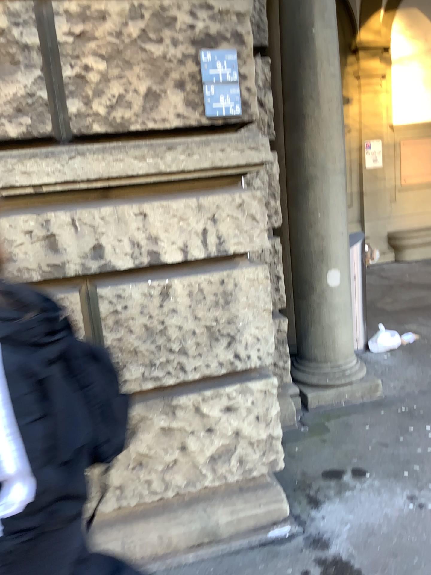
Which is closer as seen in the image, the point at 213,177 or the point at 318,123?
the point at 213,177

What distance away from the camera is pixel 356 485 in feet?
8.02

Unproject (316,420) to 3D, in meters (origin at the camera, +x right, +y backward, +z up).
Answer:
(0.67, -3.13, -0.91)

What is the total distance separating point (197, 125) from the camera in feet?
5.97

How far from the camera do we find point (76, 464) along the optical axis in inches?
41.8

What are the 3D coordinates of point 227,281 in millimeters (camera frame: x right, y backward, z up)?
(50, -1962, 2)

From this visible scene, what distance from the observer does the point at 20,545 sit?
1053mm

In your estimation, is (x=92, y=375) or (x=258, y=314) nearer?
(x=92, y=375)

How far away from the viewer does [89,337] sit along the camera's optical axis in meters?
1.33

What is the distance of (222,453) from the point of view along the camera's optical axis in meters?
2.10

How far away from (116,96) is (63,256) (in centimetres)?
61

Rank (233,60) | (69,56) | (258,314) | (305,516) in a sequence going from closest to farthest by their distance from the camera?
(69,56) < (233,60) < (258,314) < (305,516)

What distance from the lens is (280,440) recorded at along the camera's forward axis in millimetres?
2924

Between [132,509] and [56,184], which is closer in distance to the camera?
[56,184]

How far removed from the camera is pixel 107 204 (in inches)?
70.7

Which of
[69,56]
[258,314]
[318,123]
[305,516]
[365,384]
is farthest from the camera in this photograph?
[365,384]

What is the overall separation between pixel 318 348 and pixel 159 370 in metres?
1.73

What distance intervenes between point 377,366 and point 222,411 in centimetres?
227

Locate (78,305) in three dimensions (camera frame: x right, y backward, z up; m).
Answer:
(-0.38, -1.34, -0.07)

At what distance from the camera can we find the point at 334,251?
3.23 metres

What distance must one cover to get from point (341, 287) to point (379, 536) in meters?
1.70

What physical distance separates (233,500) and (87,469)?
0.96m

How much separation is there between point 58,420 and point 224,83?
1.36 metres
